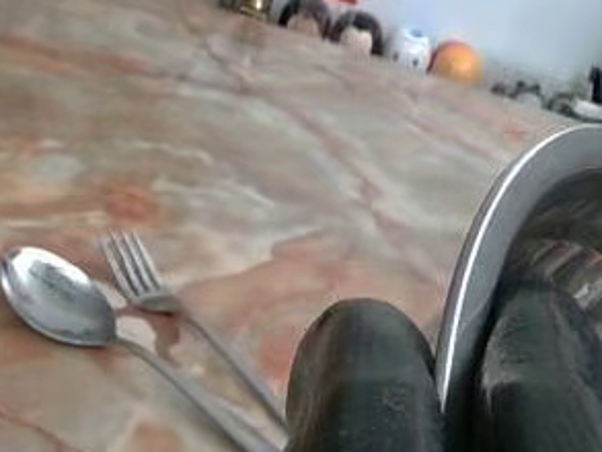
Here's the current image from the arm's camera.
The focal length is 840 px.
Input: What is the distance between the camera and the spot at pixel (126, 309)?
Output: 0.388m
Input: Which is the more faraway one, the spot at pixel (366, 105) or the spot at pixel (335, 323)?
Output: the spot at pixel (366, 105)
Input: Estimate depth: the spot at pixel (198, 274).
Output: 0.438m
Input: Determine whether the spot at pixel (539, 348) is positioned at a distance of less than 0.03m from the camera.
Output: no
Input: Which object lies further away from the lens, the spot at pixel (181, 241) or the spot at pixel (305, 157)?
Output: the spot at pixel (305, 157)
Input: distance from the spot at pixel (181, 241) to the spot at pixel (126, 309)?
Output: 0.086m
